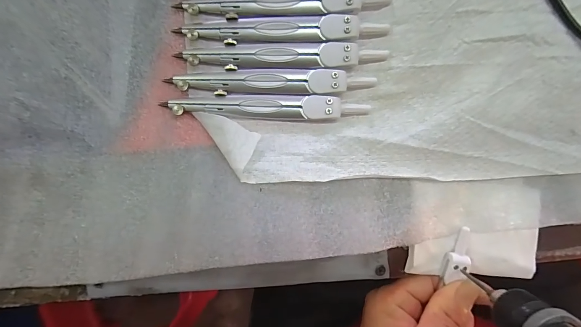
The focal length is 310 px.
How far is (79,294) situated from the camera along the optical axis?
21.4 cm

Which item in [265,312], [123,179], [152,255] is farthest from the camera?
[265,312]

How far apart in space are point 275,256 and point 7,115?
0.186 metres

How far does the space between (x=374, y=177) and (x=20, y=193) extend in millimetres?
226

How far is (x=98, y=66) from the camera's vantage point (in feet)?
0.632

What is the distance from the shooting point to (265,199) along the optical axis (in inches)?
6.92

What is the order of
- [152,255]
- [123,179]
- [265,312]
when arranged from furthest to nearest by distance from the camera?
[265,312] > [123,179] > [152,255]

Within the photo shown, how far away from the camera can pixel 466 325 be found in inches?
7.68

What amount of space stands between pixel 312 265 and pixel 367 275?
3.7 cm

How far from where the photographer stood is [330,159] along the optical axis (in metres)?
0.189

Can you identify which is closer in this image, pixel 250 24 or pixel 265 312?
pixel 250 24

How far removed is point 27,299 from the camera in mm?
215

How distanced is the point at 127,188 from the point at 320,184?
120 millimetres

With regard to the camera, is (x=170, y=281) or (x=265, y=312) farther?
(x=265, y=312)

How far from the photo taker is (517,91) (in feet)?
0.649

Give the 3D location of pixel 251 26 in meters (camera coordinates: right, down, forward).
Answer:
(-0.024, -0.084, 0.189)

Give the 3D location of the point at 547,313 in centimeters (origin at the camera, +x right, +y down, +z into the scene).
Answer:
(11.5, 6.7, 13.7)

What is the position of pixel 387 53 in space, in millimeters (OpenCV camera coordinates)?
(60, -68, 190)

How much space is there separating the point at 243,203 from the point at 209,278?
0.229 ft

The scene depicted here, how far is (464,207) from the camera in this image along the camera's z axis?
0.205 m

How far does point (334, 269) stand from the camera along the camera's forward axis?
208 millimetres

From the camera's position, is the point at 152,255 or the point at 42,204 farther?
the point at 42,204
